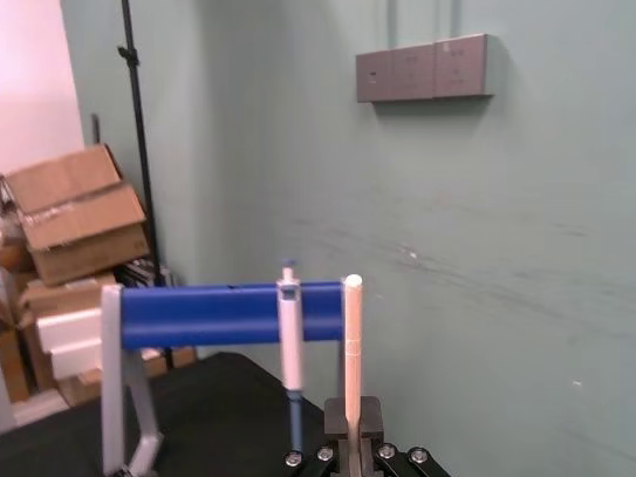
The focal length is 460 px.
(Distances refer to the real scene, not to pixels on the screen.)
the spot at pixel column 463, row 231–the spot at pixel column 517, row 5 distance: 0.4 meters.
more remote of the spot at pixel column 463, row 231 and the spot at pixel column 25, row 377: The spot at pixel column 25, row 377.
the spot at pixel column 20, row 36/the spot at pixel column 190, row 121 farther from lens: The spot at pixel column 20, row 36.
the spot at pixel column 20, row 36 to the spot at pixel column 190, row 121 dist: 1.4 meters.
